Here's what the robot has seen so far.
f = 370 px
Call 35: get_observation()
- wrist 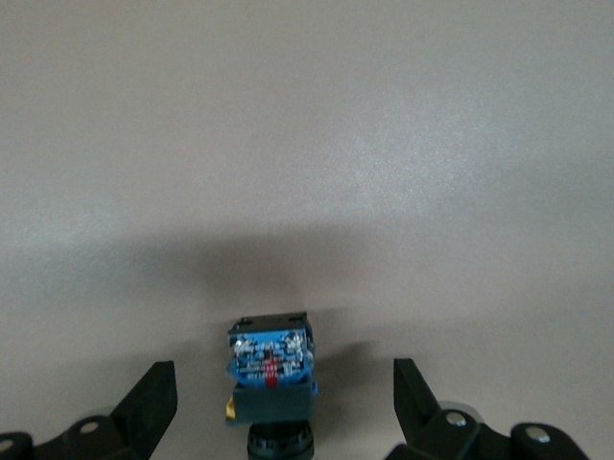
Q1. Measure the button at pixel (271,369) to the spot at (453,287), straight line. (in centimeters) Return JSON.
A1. {"estimate_cm": 9.0}

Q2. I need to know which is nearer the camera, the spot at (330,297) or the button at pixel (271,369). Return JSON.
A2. {"estimate": "button at pixel (271,369)"}

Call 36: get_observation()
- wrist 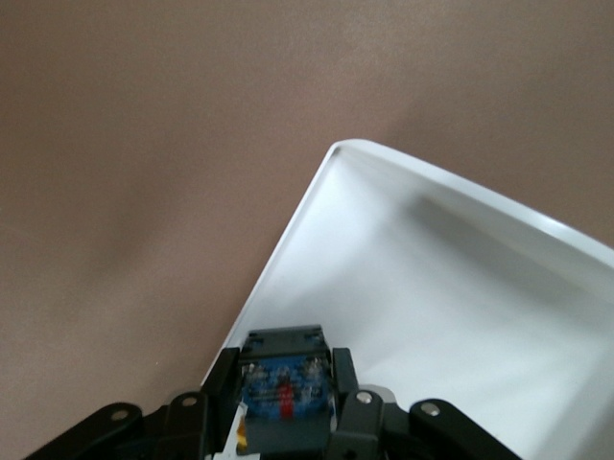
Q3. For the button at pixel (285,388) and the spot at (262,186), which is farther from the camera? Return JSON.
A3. {"estimate": "spot at (262,186)"}

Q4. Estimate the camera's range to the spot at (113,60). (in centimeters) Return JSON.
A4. {"estimate_cm": 21.9}

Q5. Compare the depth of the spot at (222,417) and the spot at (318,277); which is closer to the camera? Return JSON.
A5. {"estimate": "spot at (222,417)"}

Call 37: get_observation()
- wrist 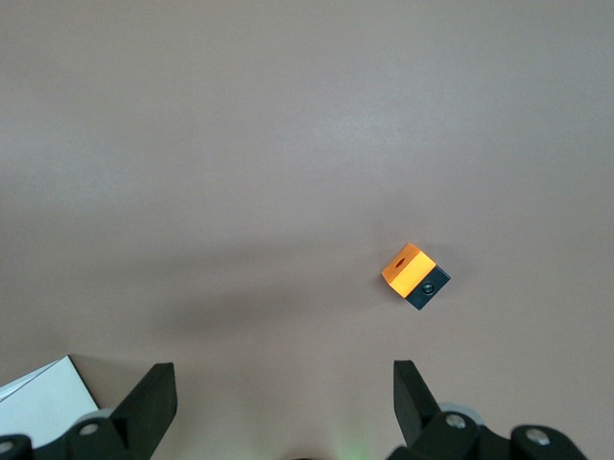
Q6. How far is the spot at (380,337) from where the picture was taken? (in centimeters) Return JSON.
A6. {"estimate_cm": 65.8}

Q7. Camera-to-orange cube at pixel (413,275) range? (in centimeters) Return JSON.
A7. {"estimate_cm": 56.1}

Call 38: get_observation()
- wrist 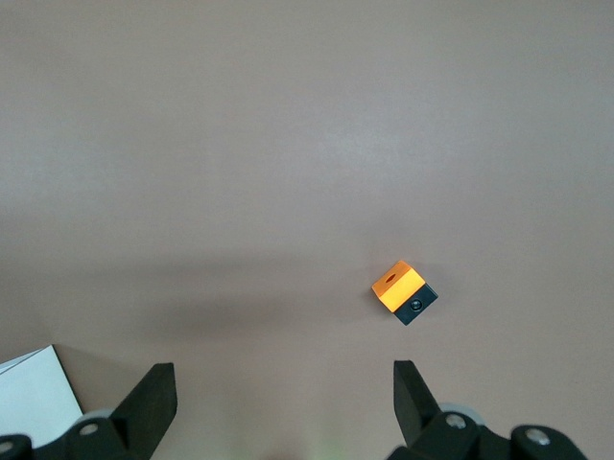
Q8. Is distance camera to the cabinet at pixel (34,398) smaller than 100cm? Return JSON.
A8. {"estimate": true}

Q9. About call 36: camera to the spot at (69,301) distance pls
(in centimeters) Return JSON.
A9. {"estimate_cm": 23.8}

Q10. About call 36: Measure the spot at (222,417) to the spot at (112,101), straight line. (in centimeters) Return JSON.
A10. {"estimate_cm": 19.3}

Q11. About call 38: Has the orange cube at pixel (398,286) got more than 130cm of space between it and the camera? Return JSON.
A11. {"estimate": false}

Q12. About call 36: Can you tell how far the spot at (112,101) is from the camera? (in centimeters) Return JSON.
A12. {"estimate_cm": 22.2}

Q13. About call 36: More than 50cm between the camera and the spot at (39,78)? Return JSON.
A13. {"estimate": false}

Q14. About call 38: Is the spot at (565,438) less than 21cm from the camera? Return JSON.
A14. {"estimate": true}

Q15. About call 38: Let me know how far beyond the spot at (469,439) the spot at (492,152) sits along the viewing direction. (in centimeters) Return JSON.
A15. {"estimate_cm": 53.5}

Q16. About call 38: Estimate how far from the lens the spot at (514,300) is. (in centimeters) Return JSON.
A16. {"estimate_cm": 66.0}

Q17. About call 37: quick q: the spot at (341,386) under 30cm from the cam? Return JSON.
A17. {"estimate": false}

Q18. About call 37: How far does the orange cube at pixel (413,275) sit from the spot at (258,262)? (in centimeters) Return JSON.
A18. {"estimate_cm": 25.9}

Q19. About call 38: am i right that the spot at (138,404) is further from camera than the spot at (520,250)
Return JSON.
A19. {"estimate": false}

